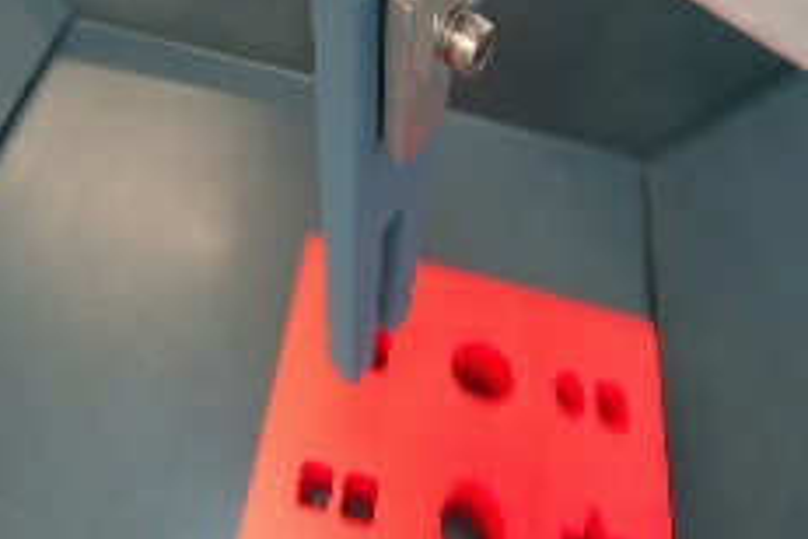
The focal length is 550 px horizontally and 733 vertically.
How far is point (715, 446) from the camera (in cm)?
33.6
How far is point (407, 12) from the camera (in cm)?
11.1
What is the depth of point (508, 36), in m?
0.435
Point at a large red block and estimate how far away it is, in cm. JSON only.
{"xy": [515, 428], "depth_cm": 31.6}
